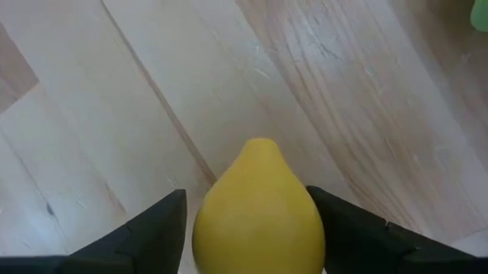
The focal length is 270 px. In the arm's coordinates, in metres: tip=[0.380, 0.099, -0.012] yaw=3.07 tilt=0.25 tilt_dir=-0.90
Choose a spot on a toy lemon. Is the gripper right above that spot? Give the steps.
Toy lemon: pixel (258, 219)
Going straight down, the gripper lands at: (247, 198)
Error right in the picture ≈ 0.005 m
Error up in the picture ≈ 0.004 m
Picture right, in the arm's axes = (cos(yaw), sin(yaw)) = (cos(3.07), sin(3.07)) = (-0.997, 0.072)
Picture up, in the arm's axes = (-sin(yaw), cos(yaw)) = (-0.072, -0.997)
Move = error right × picture right + error up × picture up = 0.005 × (-0.997, 0.072) + 0.004 × (-0.072, -0.997) = (-0.005, -0.004) m
Goal = tip + move = (0.380, 0.099) + (-0.005, -0.004) = (0.375, 0.095) m
Length of the move = √((-0.005)² + (-0.004)²) = 0.006 m
Lined up (within 0.02 m)? 0.006 < 0.02, so yes
